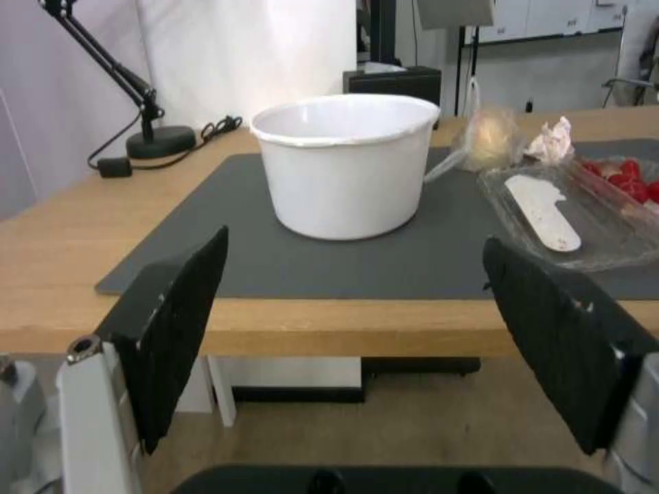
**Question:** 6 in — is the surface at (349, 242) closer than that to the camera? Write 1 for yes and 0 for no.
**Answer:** 0

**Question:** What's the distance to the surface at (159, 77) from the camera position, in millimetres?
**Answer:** 870 mm, roughly.

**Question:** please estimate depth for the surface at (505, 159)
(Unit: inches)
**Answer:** The surface at (505, 159) sits about 19.3 in away.

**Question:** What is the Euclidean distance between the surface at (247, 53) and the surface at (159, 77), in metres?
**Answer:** 0.244 m or so.

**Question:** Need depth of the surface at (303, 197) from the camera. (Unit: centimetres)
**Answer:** Roughly 34.4 cm.

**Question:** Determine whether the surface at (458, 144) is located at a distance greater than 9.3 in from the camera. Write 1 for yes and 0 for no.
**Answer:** 1

